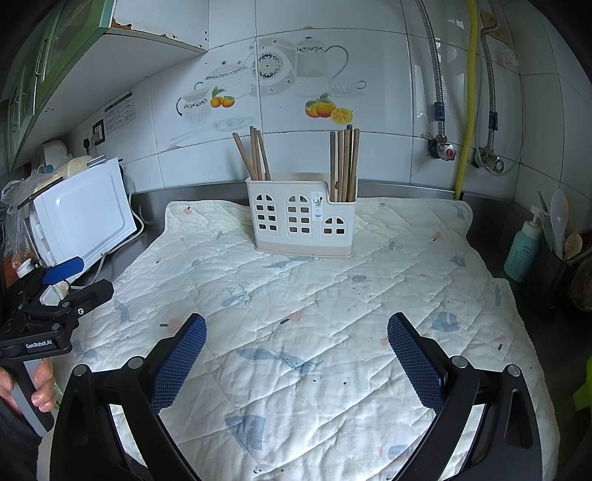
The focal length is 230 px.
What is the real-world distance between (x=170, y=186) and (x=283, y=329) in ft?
1.780

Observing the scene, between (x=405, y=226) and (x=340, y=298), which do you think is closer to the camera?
(x=340, y=298)

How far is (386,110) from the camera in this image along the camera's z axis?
38.0cm

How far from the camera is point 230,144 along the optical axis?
1.594 ft

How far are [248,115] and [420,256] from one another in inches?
18.64

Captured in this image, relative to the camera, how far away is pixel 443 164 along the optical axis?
407mm

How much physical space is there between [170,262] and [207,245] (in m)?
0.094

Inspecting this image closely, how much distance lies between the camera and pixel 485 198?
39.0 cm

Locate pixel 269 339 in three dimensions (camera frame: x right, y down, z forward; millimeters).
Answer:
(-32, 109, 269)

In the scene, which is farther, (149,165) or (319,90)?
(149,165)

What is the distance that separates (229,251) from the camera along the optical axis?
457mm

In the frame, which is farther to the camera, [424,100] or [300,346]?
[424,100]

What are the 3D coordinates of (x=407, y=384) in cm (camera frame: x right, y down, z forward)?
(12.1, 14.3, 19.3)

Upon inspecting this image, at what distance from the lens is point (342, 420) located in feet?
0.567

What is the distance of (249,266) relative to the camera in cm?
40.7

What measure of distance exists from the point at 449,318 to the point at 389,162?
13.38 inches

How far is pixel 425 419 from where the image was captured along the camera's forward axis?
0.154 metres
